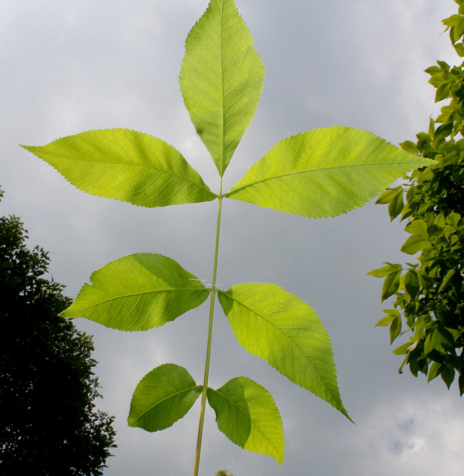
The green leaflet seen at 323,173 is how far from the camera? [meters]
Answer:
0.342
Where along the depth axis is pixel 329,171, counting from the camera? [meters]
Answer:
0.341
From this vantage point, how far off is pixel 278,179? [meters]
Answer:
0.346
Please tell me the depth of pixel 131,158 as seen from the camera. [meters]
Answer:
0.344
